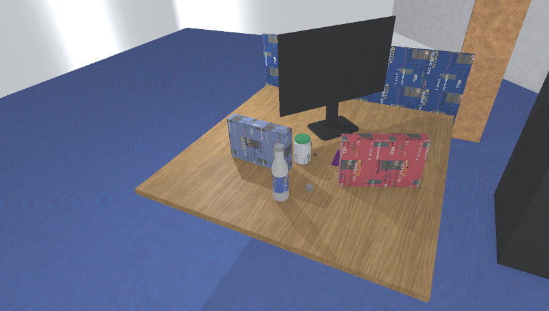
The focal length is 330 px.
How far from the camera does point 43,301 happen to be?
183.0 centimetres

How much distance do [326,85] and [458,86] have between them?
697mm

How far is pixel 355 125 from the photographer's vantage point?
1687mm

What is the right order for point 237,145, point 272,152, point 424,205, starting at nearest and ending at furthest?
point 424,205 < point 272,152 < point 237,145

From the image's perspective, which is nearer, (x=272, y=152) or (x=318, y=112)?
(x=272, y=152)

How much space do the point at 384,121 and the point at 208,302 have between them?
4.397 feet

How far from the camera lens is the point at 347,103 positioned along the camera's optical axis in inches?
75.25

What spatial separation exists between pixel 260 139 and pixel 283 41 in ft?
1.32

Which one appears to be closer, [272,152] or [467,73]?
[272,152]

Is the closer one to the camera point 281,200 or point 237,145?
point 281,200

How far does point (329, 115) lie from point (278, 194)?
1.929ft

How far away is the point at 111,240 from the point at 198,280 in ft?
2.32

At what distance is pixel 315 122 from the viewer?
1730 millimetres

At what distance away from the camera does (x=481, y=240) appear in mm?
2063

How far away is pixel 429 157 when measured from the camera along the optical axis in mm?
1451

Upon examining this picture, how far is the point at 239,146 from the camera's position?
1456 millimetres

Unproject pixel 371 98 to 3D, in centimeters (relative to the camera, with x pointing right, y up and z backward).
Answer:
(55.8, 32.5, -190.7)

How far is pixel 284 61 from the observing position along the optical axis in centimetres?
137.6

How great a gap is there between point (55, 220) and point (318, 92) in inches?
81.46

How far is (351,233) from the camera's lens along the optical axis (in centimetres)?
111.4

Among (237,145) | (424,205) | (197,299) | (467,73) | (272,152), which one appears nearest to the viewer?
(424,205)

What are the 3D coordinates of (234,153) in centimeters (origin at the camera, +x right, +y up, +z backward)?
(-18.3, 0.7, -150.1)

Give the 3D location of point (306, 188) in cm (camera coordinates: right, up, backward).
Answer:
(12.5, -12.8, -130.1)
